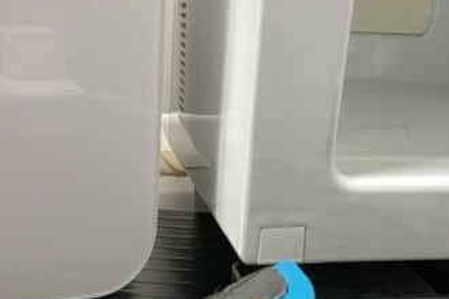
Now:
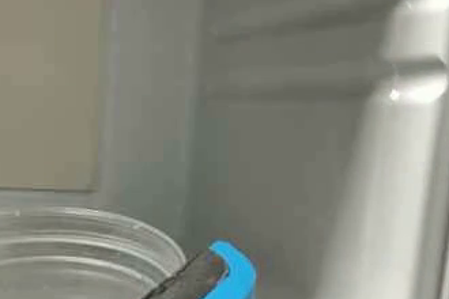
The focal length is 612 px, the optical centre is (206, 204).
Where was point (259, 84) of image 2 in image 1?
out of view
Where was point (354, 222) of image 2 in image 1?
out of view
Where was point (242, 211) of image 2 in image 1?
out of view
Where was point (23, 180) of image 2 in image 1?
[364, 21]
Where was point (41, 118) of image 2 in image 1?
out of view
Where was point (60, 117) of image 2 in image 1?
out of view
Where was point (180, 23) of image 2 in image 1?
out of view
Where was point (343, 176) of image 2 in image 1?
out of view
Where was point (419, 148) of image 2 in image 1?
out of view
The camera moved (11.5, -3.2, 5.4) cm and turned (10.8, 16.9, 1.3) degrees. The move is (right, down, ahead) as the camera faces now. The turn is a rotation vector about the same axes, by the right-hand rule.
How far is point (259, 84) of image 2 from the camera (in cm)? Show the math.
Match in image 1: out of view, so can't triangulate
Estimated depth: about 43.1 cm
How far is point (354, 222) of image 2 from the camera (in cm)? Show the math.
Match in image 1: out of view, so can't triangulate
Estimated depth: about 33.8 cm
